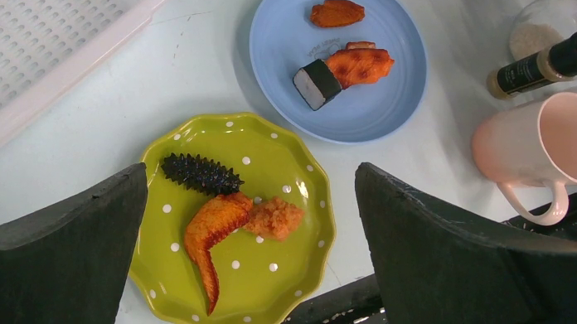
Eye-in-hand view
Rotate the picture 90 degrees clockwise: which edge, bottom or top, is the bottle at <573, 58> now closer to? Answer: bottom
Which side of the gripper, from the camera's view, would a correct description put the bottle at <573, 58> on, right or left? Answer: right
